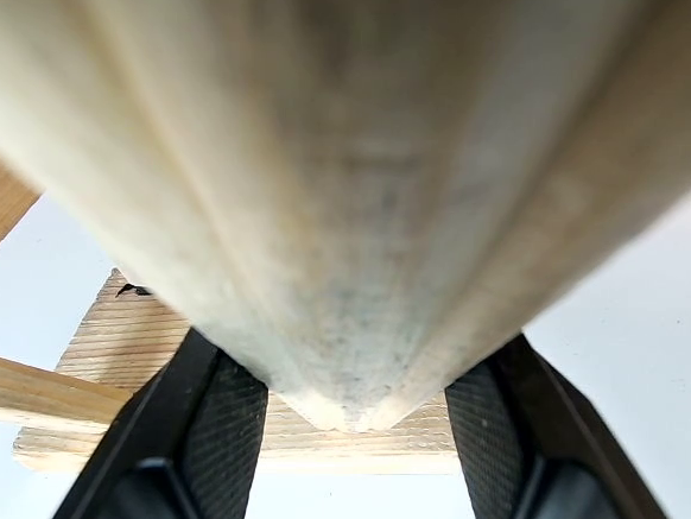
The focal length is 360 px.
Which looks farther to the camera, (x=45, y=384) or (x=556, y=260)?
(x=45, y=384)

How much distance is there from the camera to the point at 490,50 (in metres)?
0.031

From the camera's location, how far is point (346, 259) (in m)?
0.046

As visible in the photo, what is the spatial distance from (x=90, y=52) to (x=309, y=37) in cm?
2.0

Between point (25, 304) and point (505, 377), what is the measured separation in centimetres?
35.0

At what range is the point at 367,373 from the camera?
0.066m

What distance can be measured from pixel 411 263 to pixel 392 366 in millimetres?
26

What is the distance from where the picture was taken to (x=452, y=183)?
39mm

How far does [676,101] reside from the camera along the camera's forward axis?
0.035m

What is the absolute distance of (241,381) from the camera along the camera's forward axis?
0.069m

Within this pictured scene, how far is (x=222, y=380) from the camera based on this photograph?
63mm

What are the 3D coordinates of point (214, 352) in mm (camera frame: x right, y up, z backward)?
(-24, -17, -64)

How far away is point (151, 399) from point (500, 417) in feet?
0.191

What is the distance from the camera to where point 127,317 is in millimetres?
189

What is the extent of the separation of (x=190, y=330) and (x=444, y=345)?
0.156 feet

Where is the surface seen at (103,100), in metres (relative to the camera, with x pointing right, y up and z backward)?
(-0.023, 0.015, -0.035)

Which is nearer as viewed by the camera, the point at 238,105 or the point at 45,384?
the point at 238,105

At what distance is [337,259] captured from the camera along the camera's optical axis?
0.046 meters

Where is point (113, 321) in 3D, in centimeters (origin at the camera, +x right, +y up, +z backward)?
(-12.3, -3.3, -18.9)

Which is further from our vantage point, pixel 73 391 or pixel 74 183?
pixel 73 391
